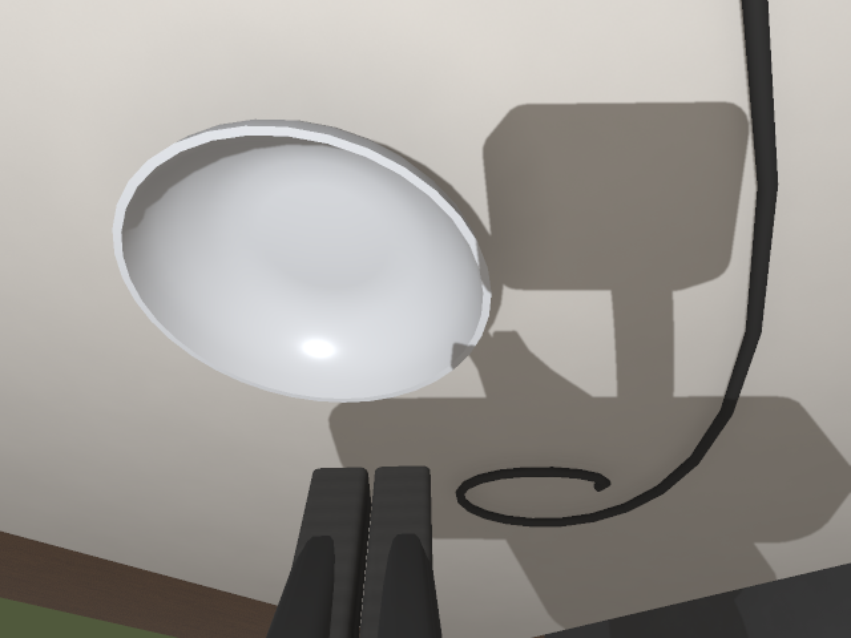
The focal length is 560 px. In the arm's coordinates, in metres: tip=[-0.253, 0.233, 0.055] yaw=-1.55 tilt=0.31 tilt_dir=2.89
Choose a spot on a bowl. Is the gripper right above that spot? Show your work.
Bowl: pixel (302, 261)
Going straight down, the gripper lands at: (430, 90)
Error right in the picture ≈ -0.057 m
Error up in the picture ≈ -0.076 m
Picture right, in the arm's axes = (cos(yaw), sin(yaw)) = (cos(-1.55), sin(-1.55)) = (0.021, -1.000)
Picture up, in the arm's axes = (-sin(yaw), cos(yaw)) = (1.000, 0.021)
Move = error right · picture right + error up · picture up = -0.057 · (0.021, -1.000) + (-0.076) · (1.000, 0.021) = (-0.077, 0.055) m
Goal = tip + move = (-0.253, 0.233) + (-0.077, 0.055) = (-0.330, 0.288) m
Length of the move = √((-0.077)² + 0.055²) = 0.095 m
Lined up (within 0.02 m)? 0.095 ≥ 0.02, so no
